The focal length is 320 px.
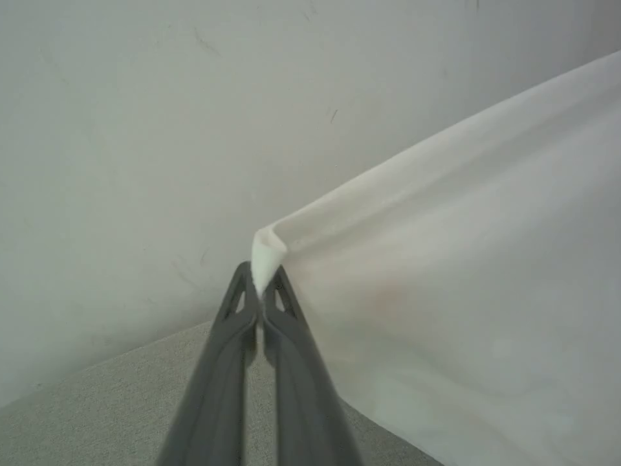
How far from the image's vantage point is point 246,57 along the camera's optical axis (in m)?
0.32

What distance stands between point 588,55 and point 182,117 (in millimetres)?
564

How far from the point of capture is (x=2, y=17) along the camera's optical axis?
0.23m

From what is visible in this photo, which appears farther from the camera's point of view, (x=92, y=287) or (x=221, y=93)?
(x=92, y=287)

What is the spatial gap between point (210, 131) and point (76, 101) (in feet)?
0.44

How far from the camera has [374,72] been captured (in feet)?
1.25

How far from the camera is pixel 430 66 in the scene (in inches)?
15.87

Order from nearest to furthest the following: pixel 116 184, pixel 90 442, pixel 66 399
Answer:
pixel 90 442
pixel 66 399
pixel 116 184

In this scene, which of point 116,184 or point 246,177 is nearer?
point 116,184

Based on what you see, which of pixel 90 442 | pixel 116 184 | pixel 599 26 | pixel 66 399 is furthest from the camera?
pixel 599 26

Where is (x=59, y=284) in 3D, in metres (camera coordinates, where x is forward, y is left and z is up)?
(0.379, 0.333, -0.068)

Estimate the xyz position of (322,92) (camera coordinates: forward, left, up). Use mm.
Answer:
(372, -13, 160)

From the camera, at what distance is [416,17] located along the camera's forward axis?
36.4 cm

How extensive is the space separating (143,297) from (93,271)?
8.1cm

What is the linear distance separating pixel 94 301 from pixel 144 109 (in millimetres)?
282

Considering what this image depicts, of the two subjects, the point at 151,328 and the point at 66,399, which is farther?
the point at 151,328

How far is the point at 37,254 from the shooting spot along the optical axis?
0.34 meters

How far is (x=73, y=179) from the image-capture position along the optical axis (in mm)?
318

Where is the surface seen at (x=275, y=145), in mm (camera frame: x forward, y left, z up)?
(385, 43, 106)

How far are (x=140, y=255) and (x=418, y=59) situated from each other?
42.3 cm

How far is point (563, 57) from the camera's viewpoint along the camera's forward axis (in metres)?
0.47

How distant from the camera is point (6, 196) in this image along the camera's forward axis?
0.30m

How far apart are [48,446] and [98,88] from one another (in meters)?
0.33
